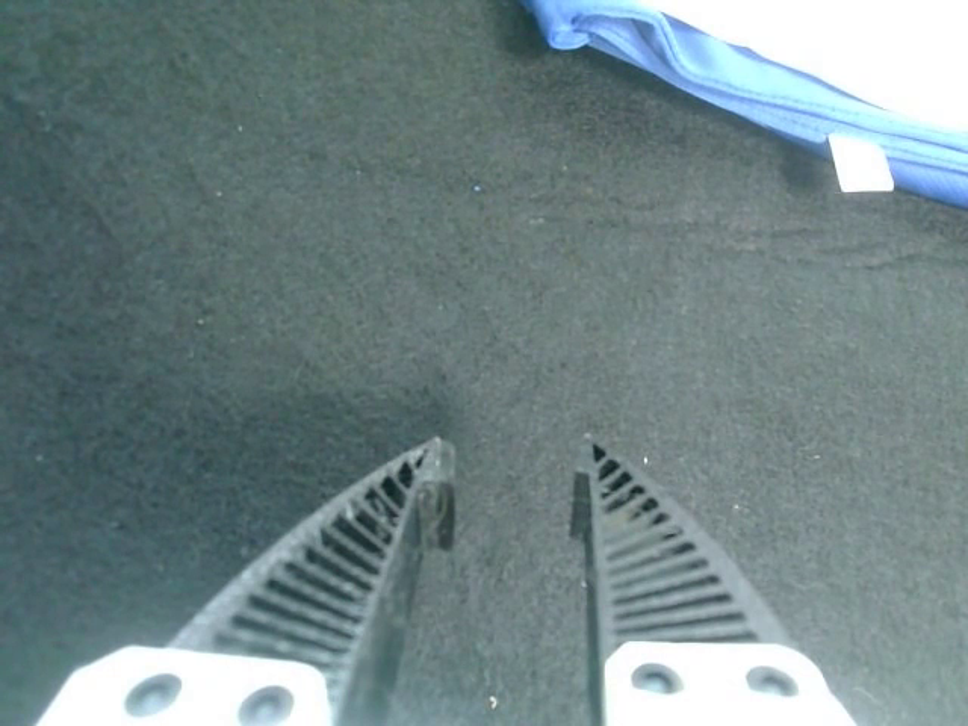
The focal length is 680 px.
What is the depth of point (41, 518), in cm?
14.7
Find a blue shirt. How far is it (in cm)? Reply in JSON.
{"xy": [711, 62], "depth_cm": 19.4}
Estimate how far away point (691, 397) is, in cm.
18.6
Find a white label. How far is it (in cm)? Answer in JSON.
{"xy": [862, 165], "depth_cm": 20.6}
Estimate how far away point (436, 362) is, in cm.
17.6
